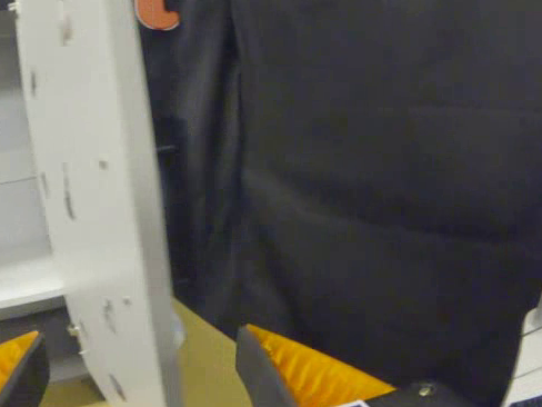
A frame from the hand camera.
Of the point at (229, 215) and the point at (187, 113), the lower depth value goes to the point at (187, 113).
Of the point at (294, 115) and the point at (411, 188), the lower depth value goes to the point at (411, 188).
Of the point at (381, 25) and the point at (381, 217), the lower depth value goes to the point at (381, 25).
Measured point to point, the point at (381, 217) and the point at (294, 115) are 35.1 centimetres apart.
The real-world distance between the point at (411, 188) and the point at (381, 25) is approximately 39.7 centimetres.
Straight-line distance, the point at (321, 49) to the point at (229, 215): 57.4 centimetres.
